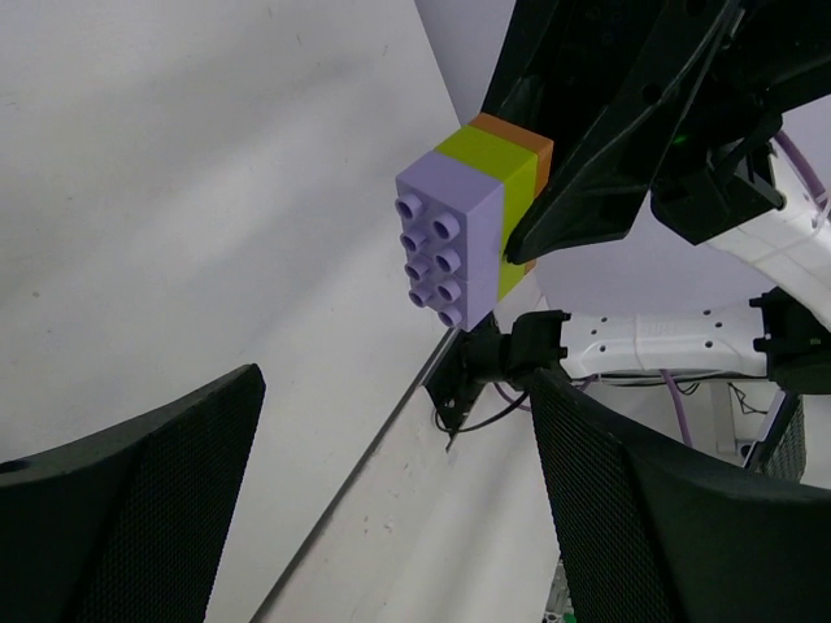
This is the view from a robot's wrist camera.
Query: Looking at this image, would you say the lime green brick @ (500, 158) sits within 0.2 metres of the gripper's fingertips in a direct line?
Result: Yes
Query: Does the purple brick @ (451, 204) lie within 0.09 metres of the gripper's fingertips in a direct line?
Result: Yes
